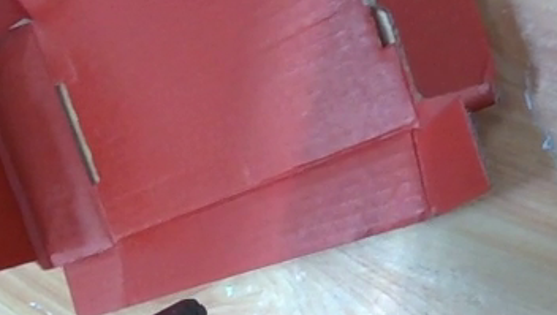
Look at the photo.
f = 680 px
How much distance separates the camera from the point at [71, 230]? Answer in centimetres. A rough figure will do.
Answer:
Its depth is about 24 centimetres.
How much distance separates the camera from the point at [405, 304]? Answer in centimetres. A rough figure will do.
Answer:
Its depth is about 18 centimetres.
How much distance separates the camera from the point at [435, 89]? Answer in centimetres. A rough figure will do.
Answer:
Its depth is about 15 centimetres.
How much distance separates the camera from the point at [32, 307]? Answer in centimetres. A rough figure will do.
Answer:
Its depth is about 28 centimetres.
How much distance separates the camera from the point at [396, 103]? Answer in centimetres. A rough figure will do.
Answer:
Its depth is about 17 centimetres.
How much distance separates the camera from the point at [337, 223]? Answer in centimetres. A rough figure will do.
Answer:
Its depth is about 19 centimetres.
